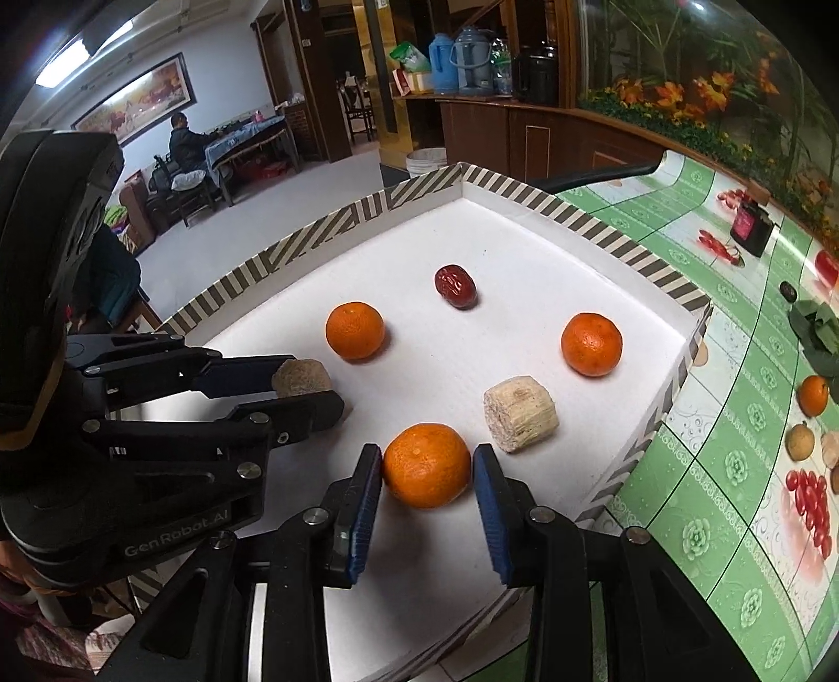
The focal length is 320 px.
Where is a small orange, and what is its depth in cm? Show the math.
Pixel: (354, 325)
Edges: (334, 309), (375, 350)
Size in the image = sqrt((375 - 334)^2 + (350 - 309)^2) = 58 px
Physical size: about 3.1 cm
Depth = focal length * physical size / size in the image = 320 * 3.1 / 58 = 17.1 cm
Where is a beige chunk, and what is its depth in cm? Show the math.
Pixel: (519, 413)
Edges: (504, 380), (534, 441)
Size in the image = sqrt((534 - 504)^2 + (441 - 380)^2) = 68 px
Physical size: about 2.7 cm
Depth = focal length * physical size / size in the image = 320 * 2.7 / 68 = 12.7 cm
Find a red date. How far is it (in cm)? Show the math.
Pixel: (452, 283)
Edges: (443, 298), (469, 275)
Size in the image = sqrt((469 - 443)^2 + (298 - 275)^2) = 35 px
Physical size: about 2.0 cm
Depth = focal length * physical size / size in the image = 320 * 2.0 / 35 = 18.3 cm
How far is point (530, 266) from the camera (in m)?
0.206
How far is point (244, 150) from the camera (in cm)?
245.6
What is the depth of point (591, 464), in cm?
12.9
